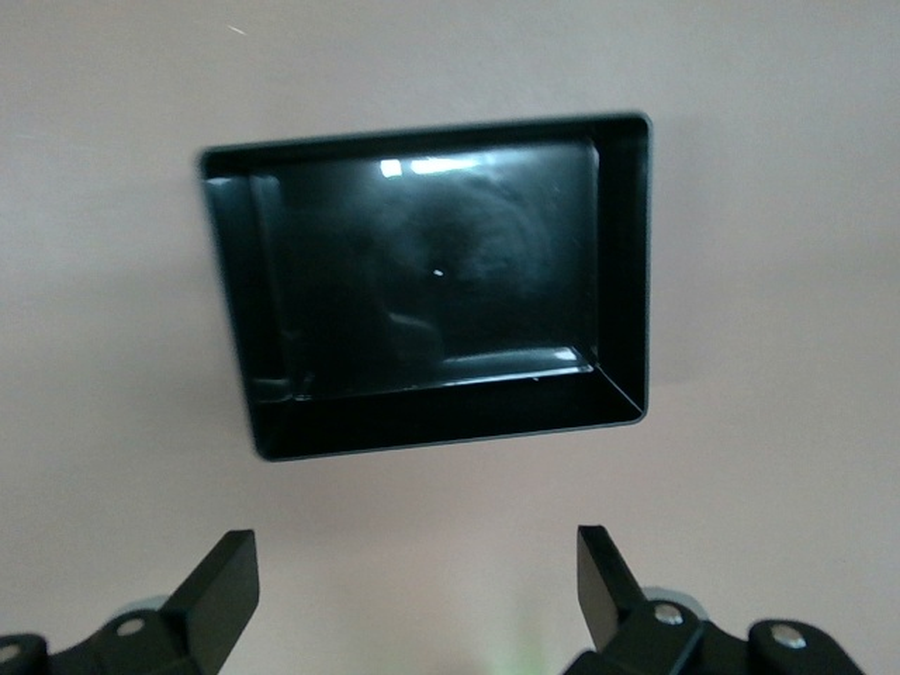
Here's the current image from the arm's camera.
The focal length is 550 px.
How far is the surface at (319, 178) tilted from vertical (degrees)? 85
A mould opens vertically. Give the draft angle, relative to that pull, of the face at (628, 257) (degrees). 6
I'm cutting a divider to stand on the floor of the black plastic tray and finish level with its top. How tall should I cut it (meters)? 0.088
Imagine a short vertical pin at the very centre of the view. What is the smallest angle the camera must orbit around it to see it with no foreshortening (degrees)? 74
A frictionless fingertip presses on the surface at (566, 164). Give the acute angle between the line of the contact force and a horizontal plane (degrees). 90
